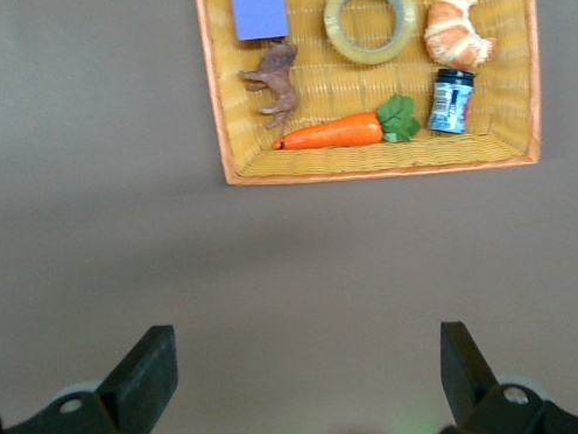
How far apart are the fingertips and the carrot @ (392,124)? 17.1 in
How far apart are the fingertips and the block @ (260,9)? 17.1 in
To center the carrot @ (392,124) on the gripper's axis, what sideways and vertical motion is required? 3.2 in right, then 2.6 in up
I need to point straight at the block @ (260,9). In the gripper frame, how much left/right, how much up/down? 3.0 in left, then 7.8 in up
